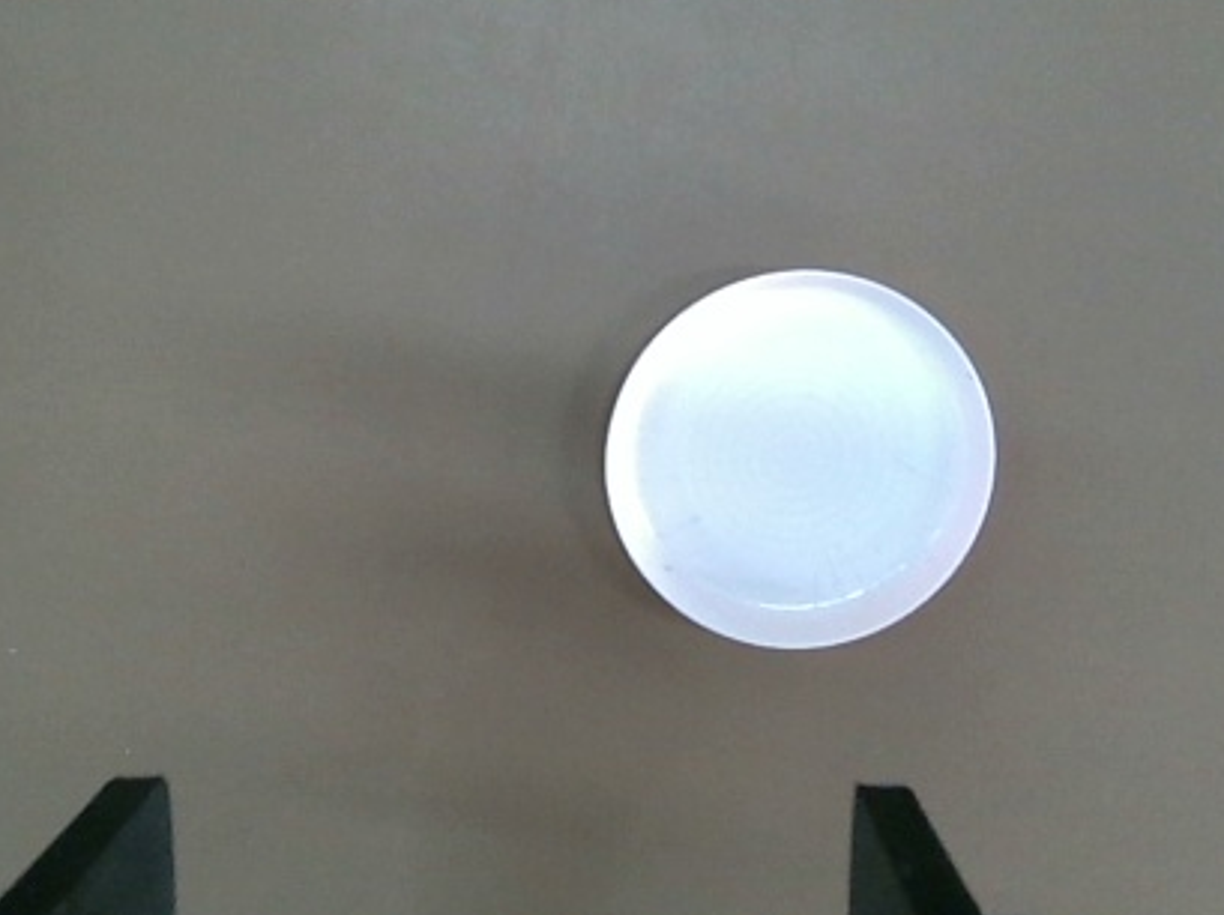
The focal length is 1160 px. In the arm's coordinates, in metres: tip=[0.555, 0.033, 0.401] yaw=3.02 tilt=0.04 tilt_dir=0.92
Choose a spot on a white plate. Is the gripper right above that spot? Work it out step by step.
White plate: pixel (803, 453)
Where the gripper would land: (585, 389)
Error right in the picture ≈ 0.106 m
Error up in the picture ≈ -0.031 m
Picture right, in the arm's axes = (cos(yaw), sin(yaw)) = (cos(3.02), sin(3.02)) = (-0.993, 0.121)
Picture up, in the arm's axes = (-sin(yaw), cos(yaw)) = (-0.121, -0.993)
Move = error right · picture right + error up · picture up = 0.106 · (-0.993, 0.121) + (-0.031) · (-0.121, -0.993) = (-0.102, 0.044) m
Goal = tip + move = (0.555, 0.033) + (-0.102, 0.044) = (0.453, 0.077) m
Distance to move = √((-0.102)² + 0.044²) = 0.111 m
Lined up (within 0.02 m)? 0.111 ≥ 0.02, so no
